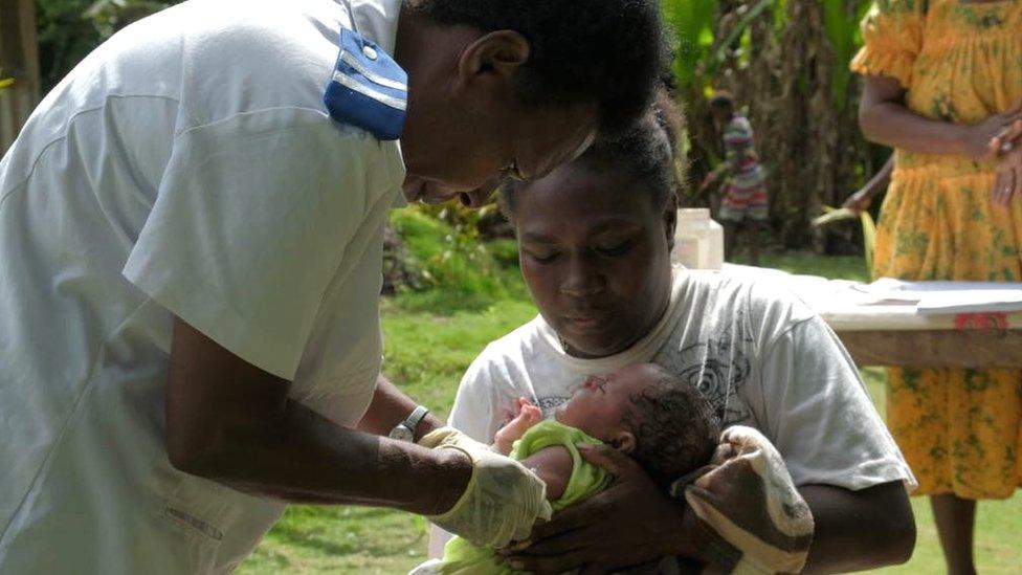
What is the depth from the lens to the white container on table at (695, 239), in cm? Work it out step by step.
Edges: (698, 208), (698, 269)
True size across the view ≈ 16.6 cm
Size in pixels = 269 − 208 = 61 px
Focal length ≈ 1510 px
Distance from the camera = focal length × true size ÷ size in pixels = 1510 × 16.6 ÷ 61 = 410.9 cm
